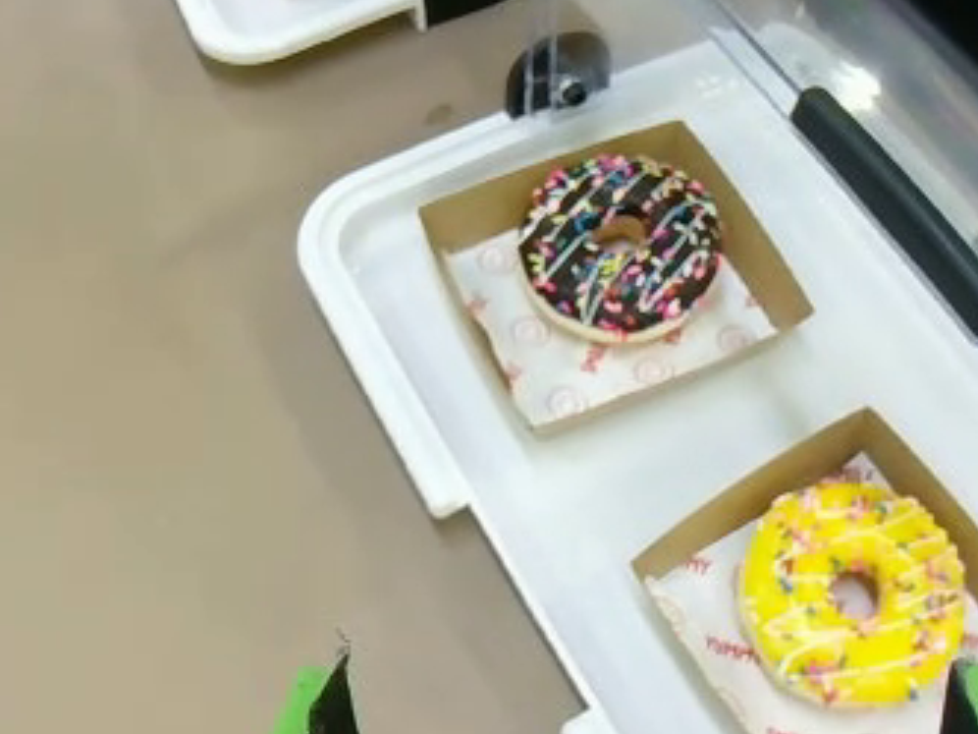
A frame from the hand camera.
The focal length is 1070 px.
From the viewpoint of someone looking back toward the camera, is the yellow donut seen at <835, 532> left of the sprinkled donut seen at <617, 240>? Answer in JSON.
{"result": "yes"}
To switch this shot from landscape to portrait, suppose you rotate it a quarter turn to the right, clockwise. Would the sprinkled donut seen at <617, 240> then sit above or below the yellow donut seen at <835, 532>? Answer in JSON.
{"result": "above"}
